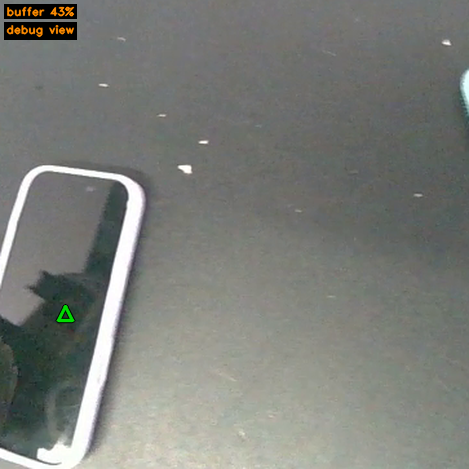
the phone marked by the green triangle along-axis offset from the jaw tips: 13 centimeters
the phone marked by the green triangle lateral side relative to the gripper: Left
